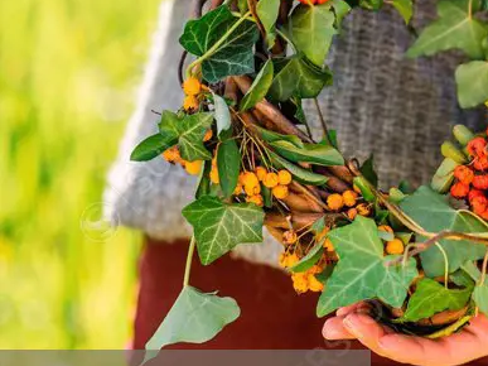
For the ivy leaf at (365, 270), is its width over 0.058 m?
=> No.
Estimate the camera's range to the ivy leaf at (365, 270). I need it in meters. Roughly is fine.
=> 1.17
